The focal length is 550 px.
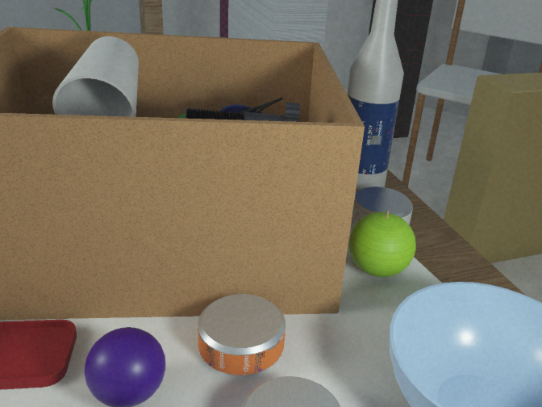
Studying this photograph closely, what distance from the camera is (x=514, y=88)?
1.560m

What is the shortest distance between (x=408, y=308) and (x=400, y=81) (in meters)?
0.366

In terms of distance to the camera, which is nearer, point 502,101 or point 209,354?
point 209,354

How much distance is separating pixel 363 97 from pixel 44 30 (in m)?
0.423

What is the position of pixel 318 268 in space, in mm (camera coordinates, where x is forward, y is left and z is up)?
(572, -49, -67)

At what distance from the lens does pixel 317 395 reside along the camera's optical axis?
1.517ft

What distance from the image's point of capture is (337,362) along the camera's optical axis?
0.542 m

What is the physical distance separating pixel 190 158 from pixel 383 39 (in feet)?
1.220

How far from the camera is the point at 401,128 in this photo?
2.786 metres

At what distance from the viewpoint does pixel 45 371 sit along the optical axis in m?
0.518

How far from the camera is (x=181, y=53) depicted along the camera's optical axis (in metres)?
0.744

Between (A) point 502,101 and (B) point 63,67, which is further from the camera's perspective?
(A) point 502,101

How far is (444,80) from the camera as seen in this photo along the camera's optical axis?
215.7 cm

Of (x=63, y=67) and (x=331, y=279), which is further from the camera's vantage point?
(x=63, y=67)

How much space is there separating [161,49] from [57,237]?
318 millimetres

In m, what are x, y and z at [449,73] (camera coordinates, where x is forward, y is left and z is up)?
(2.252, -0.742, 0.540)

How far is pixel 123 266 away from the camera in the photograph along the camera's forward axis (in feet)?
1.818
